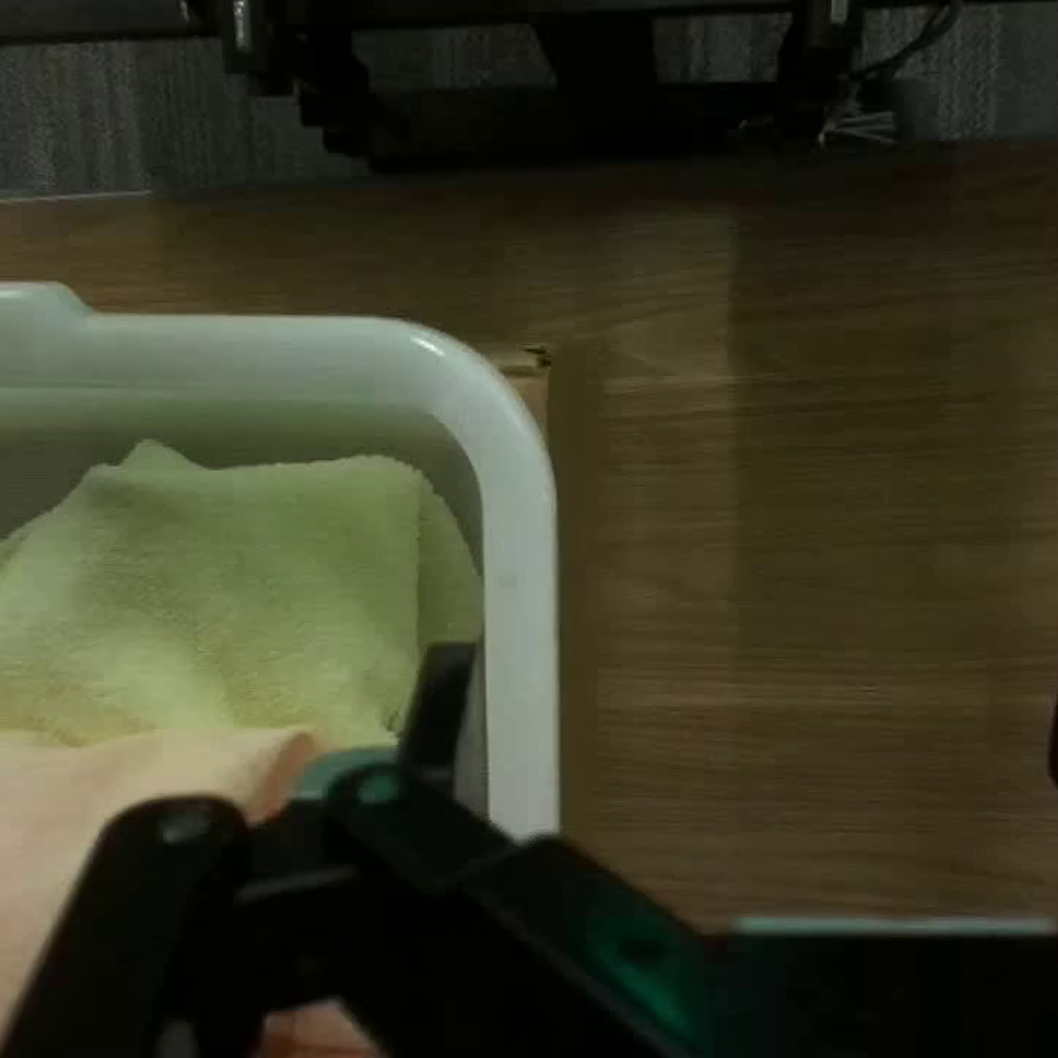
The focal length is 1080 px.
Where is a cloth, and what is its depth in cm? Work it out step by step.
Pixel: (232, 597)
Endpoints: (195, 727), (196, 464)
Size in the image = √((196 - 195)² + (727 - 464)²) = 263 px
True size ≈ 6.1 cm
Distance from the camera = focal length · true size / size in the image = 1080 · 6.1 / 263 = 25.0 cm
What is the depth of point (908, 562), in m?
0.545
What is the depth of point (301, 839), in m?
0.114
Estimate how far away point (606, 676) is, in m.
0.579
